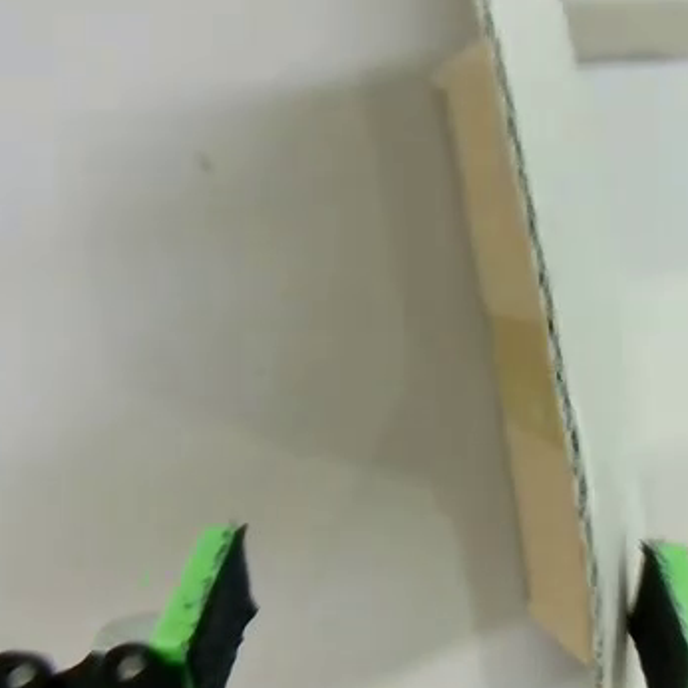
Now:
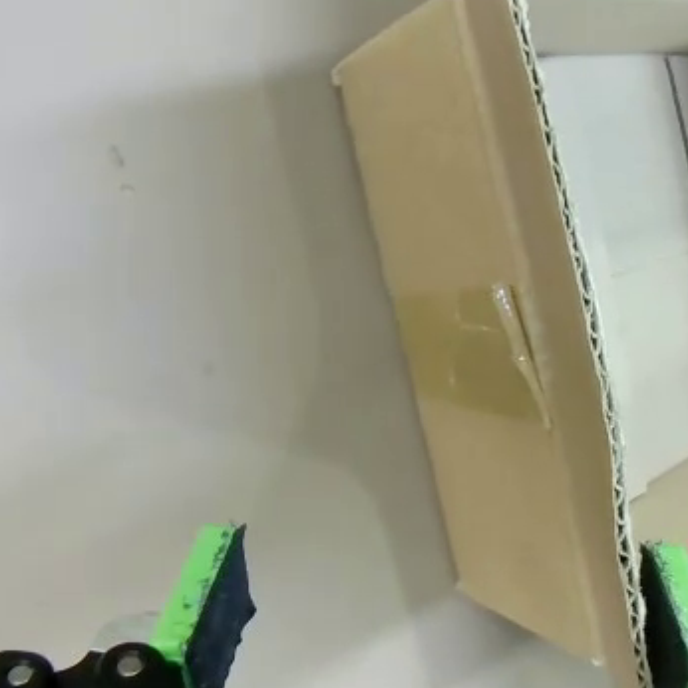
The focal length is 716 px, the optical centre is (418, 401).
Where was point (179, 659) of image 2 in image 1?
on the gripper
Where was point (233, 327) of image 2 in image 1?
[319, 339]
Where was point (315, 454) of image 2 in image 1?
[395, 470]
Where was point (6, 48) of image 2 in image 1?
[91, 47]
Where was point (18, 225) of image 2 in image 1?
[102, 231]
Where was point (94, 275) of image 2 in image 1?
[178, 282]
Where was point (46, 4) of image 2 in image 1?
[132, 0]
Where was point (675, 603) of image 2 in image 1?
on the gripper
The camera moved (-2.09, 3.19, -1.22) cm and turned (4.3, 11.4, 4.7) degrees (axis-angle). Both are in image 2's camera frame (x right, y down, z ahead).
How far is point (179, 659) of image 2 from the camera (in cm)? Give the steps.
In image 1: it moves with the camera, so can't triangulate
Depth by eye ≈ 9.9 cm
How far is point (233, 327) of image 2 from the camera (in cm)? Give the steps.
In image 1: (319, 339)
Lens distortion: small
Corrected for the turn = (319, 339) rotated by (-4.3, -11.4, -4.7) degrees = (166, 406)
Disparity in y = 406 − 327 = 79 px
Pixels from centre = 406 − 401 = 5 px
Depth = (focal length × move down − pixels from centre × move ahead) ÷ disparity = (716 × 3.19 − 5 × (-1.22)) ÷ 79 = (2284.04 − (-6.1)) ÷ 79 = 2290.14 ÷ 79 = 29.0 cm
